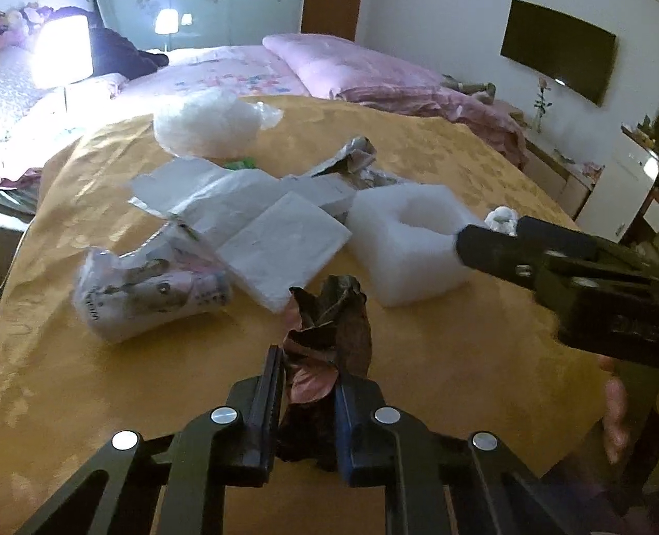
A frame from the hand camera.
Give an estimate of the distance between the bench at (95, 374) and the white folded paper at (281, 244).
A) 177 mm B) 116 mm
B
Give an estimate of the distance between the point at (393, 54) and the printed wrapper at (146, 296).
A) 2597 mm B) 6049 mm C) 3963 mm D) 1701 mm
C
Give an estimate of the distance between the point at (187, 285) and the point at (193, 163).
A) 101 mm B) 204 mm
A
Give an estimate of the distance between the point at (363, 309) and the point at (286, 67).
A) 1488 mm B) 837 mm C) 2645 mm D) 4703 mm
A
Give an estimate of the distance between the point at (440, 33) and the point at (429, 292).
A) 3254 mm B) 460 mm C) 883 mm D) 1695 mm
A
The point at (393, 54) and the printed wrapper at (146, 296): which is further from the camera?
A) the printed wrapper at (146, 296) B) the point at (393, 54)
B
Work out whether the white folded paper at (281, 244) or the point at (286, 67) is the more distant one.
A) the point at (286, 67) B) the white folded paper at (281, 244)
A
